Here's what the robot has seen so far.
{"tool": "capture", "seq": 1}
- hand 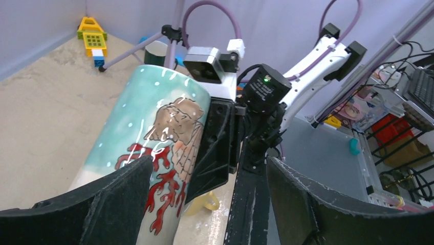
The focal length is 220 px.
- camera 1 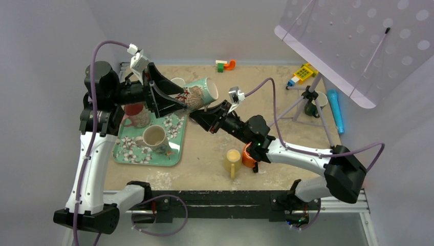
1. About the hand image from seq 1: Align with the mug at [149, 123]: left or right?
left
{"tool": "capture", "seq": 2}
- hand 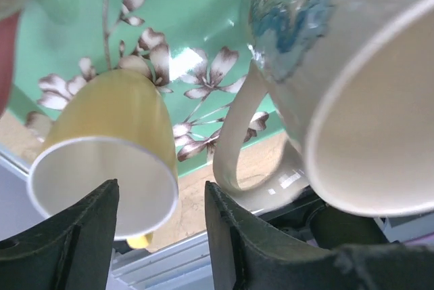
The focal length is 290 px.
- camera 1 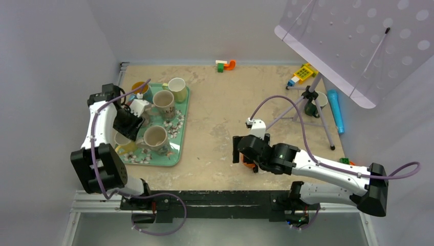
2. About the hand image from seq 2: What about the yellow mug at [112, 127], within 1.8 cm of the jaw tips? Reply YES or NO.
NO.
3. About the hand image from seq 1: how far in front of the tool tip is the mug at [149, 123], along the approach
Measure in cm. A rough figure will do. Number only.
3
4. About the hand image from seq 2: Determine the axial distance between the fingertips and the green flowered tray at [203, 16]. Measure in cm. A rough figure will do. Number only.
12
